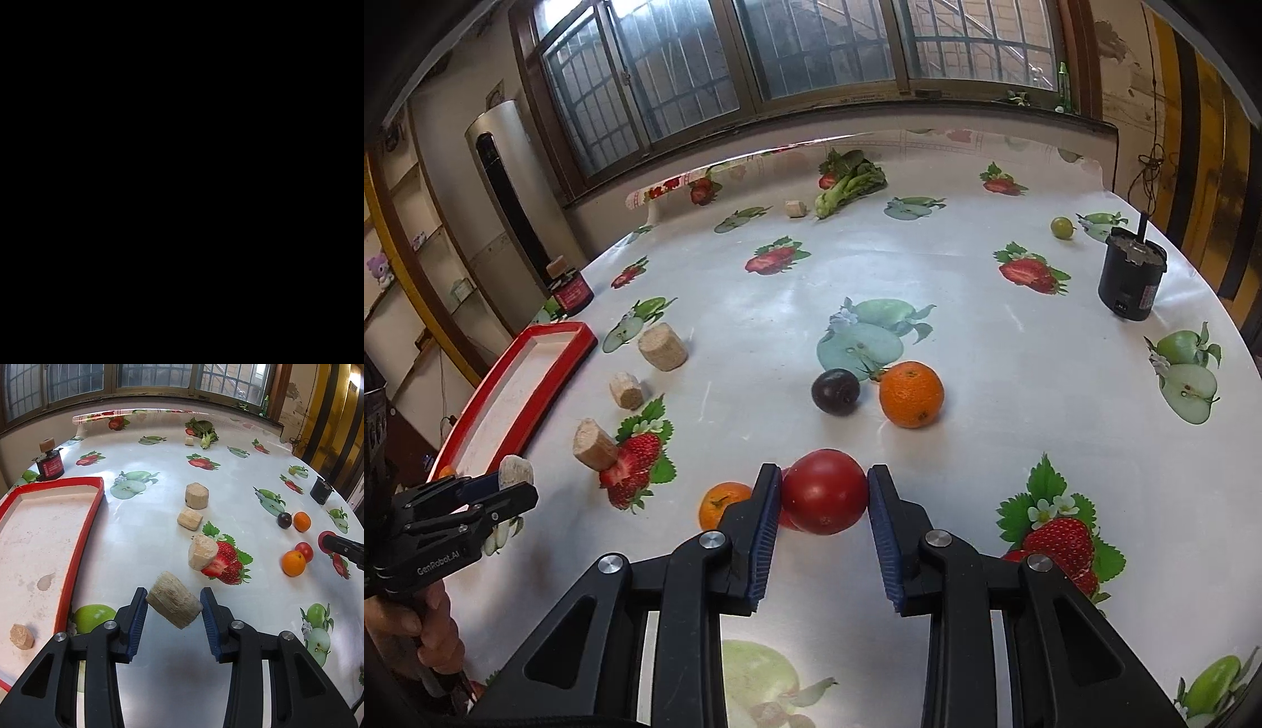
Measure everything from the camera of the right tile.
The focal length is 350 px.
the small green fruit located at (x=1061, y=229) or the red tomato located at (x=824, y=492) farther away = small green fruit
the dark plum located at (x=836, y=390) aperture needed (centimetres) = 2.9
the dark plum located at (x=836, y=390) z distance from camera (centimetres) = 19.8
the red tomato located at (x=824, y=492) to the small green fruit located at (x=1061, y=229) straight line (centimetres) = 38.9
